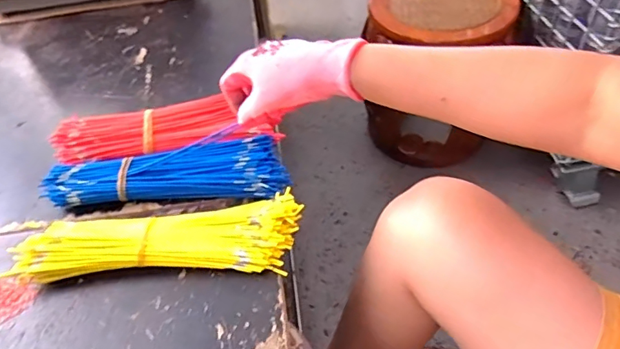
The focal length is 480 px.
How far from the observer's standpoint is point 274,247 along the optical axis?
1.443 feet

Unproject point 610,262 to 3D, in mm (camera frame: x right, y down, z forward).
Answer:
(632, 185, 1011)

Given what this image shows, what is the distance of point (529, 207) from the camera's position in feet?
3.62

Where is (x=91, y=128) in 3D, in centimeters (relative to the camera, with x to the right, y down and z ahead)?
(-24.9, -5.3, 54.6)

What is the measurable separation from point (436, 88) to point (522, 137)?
0.243 feet

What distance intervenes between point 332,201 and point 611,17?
0.68m

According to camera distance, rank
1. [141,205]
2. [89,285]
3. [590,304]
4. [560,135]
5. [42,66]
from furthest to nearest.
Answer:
[42,66], [141,205], [89,285], [590,304], [560,135]

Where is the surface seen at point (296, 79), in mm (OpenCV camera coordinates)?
(-11, -78, 394)

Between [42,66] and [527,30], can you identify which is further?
[527,30]

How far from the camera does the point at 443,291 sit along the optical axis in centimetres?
44.0

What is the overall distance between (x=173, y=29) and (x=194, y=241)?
40.8 cm

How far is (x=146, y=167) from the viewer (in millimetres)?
513

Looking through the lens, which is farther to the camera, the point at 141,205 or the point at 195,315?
the point at 141,205

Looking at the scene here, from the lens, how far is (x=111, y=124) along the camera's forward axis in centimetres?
54.9

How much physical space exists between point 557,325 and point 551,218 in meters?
0.76

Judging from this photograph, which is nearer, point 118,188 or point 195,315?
point 195,315

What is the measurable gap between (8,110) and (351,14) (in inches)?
49.00

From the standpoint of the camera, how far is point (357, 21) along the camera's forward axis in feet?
5.33

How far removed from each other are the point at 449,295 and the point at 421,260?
1.53 inches

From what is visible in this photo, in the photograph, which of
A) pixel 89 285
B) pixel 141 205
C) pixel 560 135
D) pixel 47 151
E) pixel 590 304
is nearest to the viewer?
pixel 560 135

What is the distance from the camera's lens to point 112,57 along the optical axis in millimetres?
689

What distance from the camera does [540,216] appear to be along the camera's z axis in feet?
3.58

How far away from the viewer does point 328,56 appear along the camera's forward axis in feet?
1.27
